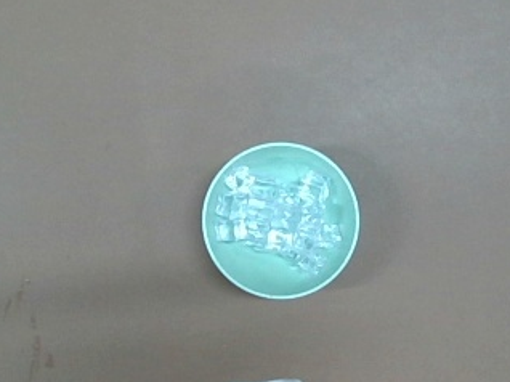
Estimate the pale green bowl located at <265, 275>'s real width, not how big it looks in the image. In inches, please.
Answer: 5.3in.
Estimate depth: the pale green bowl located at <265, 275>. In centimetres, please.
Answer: 56.0cm.
